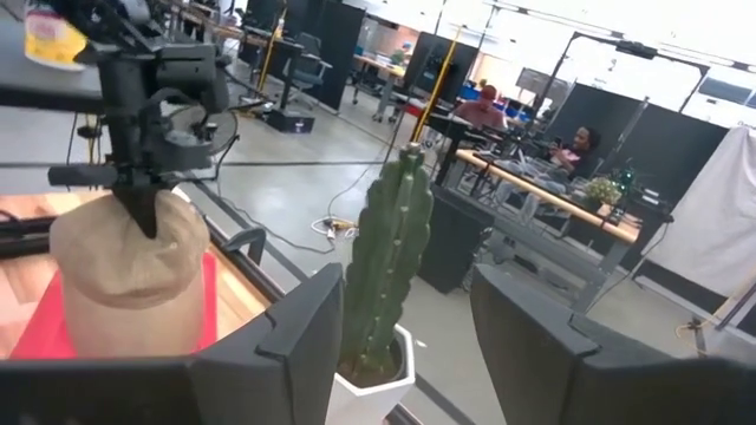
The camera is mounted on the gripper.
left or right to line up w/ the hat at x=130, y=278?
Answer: Left
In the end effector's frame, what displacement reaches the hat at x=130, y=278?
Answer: 0.283 m to the left, 0.158 m down and 0.274 m forward
